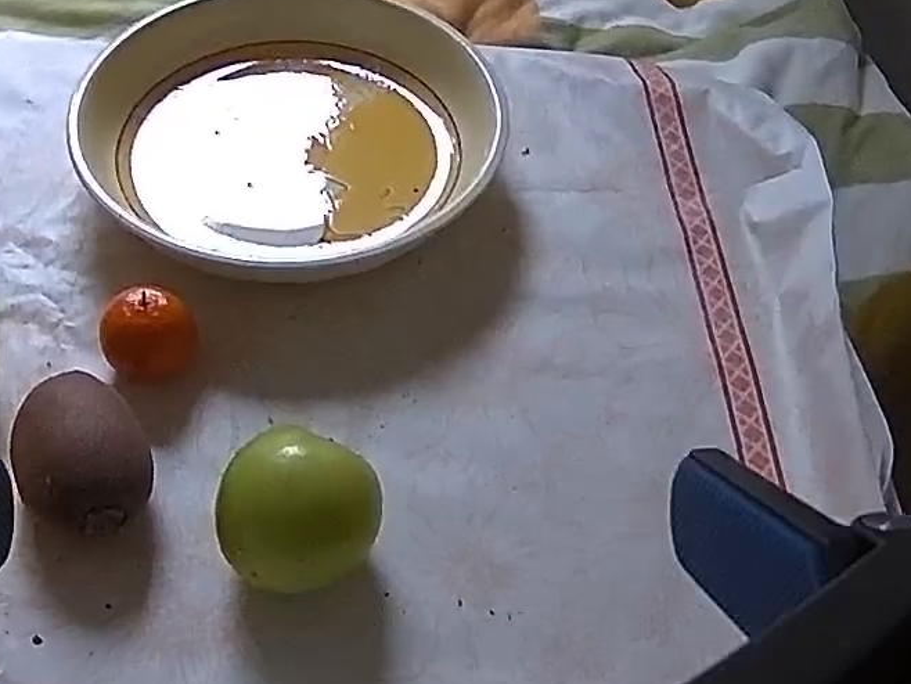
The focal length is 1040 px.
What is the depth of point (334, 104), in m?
0.50
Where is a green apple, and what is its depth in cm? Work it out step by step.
Pixel: (294, 508)
Edge pixels: (213, 510), (381, 510)
Size in the image = 381 − 213 = 168 px
Physical size ≈ 5.3 cm
Distance from the camera = focal length × physical size / size in the image = 1040 × 5.3 / 168 = 32.8 cm
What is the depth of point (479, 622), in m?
0.32
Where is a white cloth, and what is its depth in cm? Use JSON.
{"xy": [540, 391], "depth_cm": 39.1}
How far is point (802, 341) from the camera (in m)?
0.39
